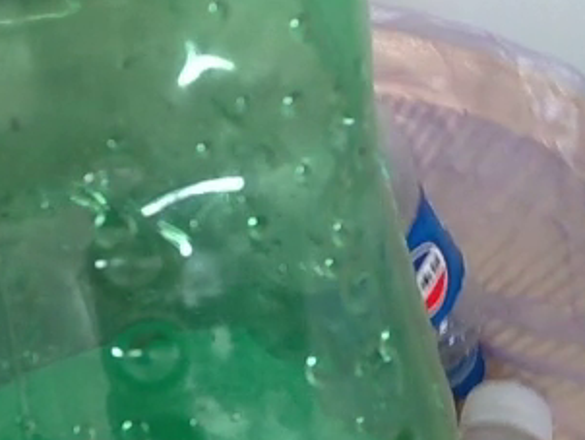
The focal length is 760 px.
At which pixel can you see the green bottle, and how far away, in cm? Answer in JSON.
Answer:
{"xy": [121, 262], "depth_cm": 6.3}

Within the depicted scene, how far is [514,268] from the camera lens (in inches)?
10.84

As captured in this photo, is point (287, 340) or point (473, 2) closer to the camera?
point (287, 340)

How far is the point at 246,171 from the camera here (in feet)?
0.231

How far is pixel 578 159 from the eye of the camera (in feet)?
0.778

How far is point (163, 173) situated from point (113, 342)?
1.6 cm

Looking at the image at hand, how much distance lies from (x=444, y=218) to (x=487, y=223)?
0.017 meters

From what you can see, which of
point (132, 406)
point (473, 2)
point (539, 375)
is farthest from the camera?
point (473, 2)

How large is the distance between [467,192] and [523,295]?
42 millimetres

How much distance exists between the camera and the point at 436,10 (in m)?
0.595

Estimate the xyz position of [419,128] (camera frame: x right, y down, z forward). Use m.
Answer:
(0.039, -0.029, 0.247)

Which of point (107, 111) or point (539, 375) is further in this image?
point (539, 375)

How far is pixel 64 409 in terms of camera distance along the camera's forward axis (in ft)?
0.193

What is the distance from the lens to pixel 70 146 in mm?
66

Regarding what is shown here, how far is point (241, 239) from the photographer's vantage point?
0.067 meters

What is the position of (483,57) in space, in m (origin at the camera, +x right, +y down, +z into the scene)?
(0.056, -0.049, 0.236)

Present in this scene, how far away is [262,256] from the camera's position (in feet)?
0.221
